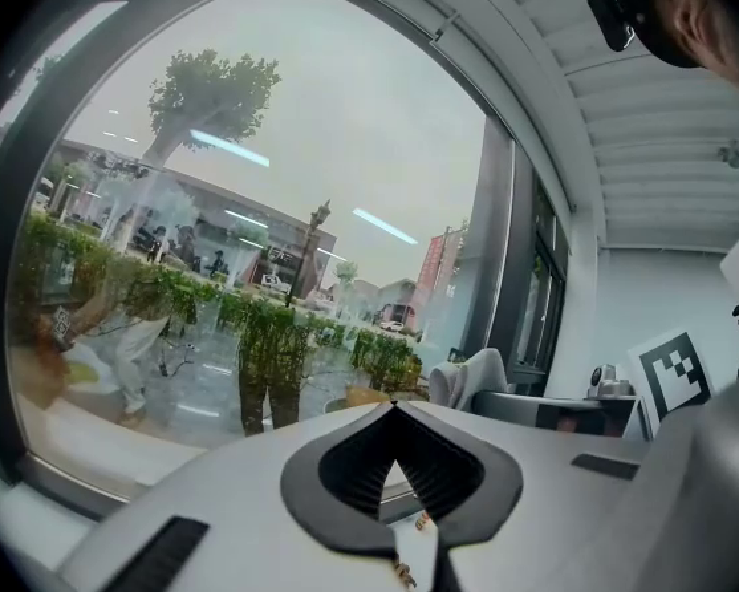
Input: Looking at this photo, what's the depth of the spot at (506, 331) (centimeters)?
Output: 74.9 cm
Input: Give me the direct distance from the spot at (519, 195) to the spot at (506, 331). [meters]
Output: 0.735 m
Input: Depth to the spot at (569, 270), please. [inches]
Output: 46.4 in
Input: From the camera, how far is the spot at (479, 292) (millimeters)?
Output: 890 mm
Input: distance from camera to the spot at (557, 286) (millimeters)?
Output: 1170 mm
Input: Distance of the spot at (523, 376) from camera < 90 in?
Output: yes
